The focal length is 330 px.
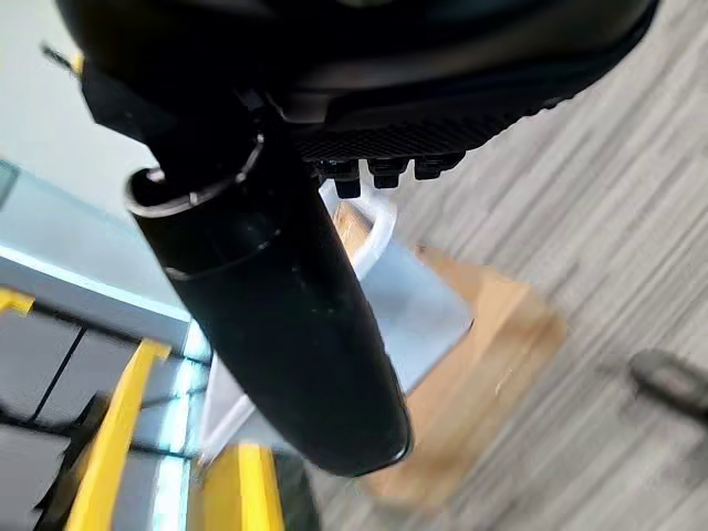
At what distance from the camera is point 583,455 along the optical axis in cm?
53.0

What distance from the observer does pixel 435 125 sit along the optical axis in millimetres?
59

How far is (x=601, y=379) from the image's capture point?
56.6 cm

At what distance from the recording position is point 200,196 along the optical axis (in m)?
0.051

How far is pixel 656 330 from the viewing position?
0.540m

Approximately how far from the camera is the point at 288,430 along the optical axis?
8.4 centimetres

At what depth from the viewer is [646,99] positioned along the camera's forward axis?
75.9cm

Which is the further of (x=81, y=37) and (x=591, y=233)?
(x=591, y=233)

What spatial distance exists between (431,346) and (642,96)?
781 millimetres

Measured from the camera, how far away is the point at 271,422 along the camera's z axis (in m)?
0.083

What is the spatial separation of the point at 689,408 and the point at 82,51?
2.288 feet

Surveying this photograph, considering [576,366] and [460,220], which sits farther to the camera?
[460,220]

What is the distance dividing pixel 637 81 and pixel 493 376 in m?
0.813

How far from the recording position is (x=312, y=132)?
59 millimetres

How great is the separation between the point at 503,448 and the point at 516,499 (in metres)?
0.081

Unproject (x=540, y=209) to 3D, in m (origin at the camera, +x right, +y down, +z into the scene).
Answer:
(0.474, -0.170, 0.841)

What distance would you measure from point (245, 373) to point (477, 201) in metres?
1.081

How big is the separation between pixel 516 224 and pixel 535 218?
0.051 meters

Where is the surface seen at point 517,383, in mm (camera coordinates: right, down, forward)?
(297, 193, 602)

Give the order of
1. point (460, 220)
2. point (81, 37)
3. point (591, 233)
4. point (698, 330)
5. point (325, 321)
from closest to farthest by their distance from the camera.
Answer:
point (81, 37) → point (325, 321) → point (698, 330) → point (591, 233) → point (460, 220)

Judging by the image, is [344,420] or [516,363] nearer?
[344,420]

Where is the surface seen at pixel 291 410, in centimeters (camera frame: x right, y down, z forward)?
(-1.4, 3.1, 7.7)

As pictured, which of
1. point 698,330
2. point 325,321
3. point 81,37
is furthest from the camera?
point 698,330
